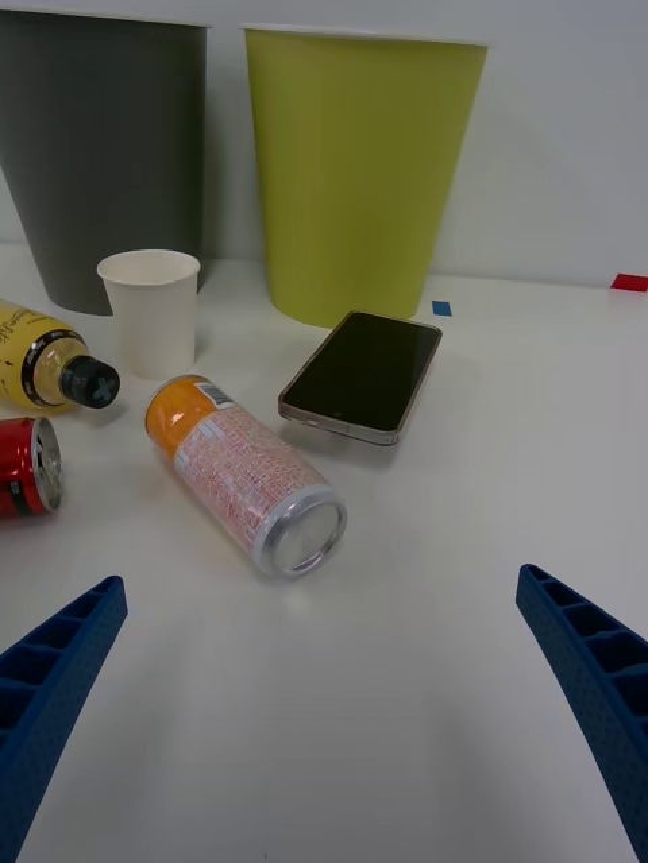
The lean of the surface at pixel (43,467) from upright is 7°.
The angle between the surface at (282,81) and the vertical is 10°.
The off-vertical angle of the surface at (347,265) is 7°.
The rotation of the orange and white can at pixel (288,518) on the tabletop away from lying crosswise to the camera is 50°.
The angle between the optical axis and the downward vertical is 54°.
